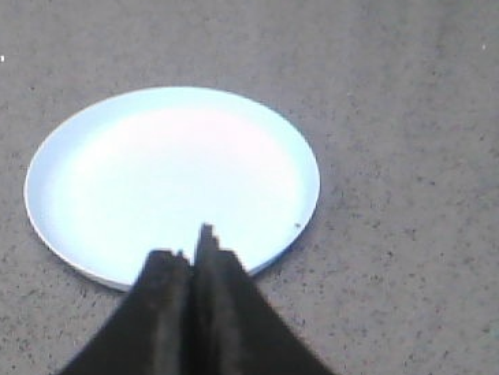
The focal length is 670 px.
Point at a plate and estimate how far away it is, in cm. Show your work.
Location: (149, 164)
Edge pixels: (25, 203), (316, 166)
Apparent size = √((316 - 25)² + (203 - 166)²) = 293 px
Actual size ≈ 18.2 cm
Distance from the camera = focal length × actual size / apparent size = 670 × 18.2 / 293 = 41.6 cm
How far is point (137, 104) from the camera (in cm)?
48.8
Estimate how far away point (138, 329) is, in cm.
8.9
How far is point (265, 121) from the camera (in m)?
0.467
